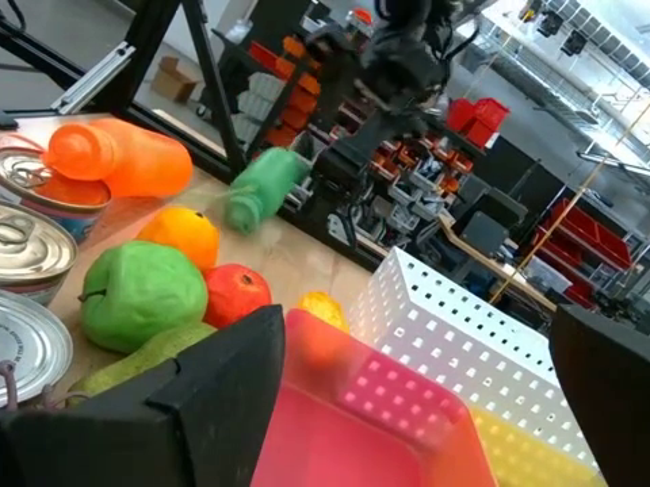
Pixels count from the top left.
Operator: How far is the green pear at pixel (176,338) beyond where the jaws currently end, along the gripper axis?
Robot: 129 millimetres
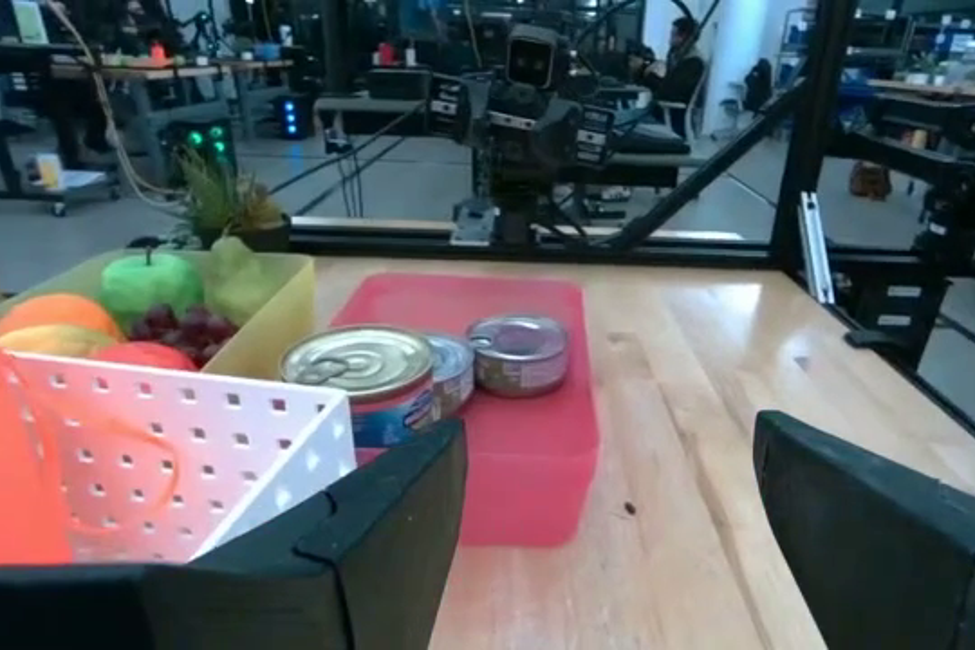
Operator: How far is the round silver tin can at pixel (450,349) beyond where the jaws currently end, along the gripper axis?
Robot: 324 millimetres
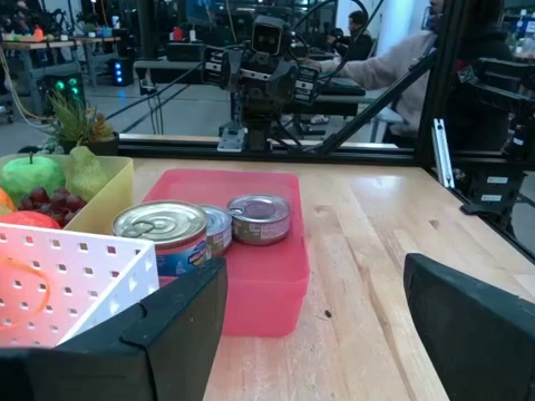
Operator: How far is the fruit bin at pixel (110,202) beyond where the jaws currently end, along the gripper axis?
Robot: 338 millimetres
